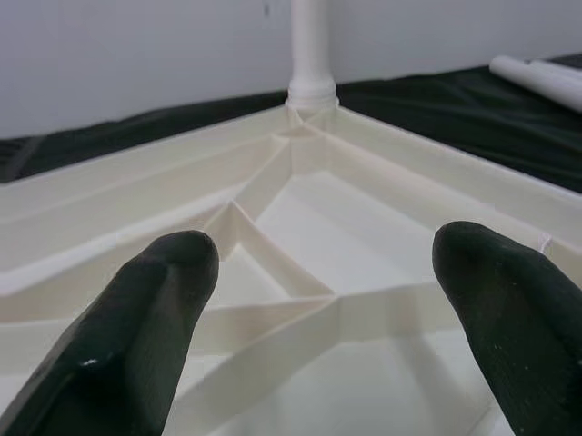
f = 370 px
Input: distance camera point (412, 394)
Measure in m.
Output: 0.157 m
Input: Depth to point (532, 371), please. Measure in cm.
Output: 6.5 cm
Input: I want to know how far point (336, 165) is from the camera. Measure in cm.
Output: 31.0 cm
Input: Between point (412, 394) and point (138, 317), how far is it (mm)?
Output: 137 mm
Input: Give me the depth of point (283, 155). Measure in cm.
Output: 30.4 cm
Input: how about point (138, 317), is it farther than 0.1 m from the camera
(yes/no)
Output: No
